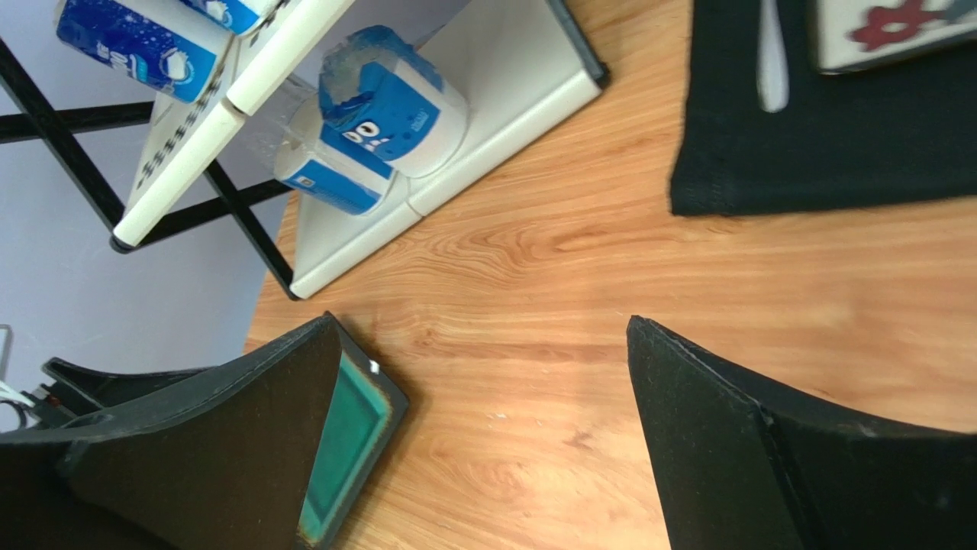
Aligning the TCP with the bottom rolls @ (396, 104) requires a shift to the left.
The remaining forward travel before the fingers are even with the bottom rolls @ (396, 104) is 334 mm.
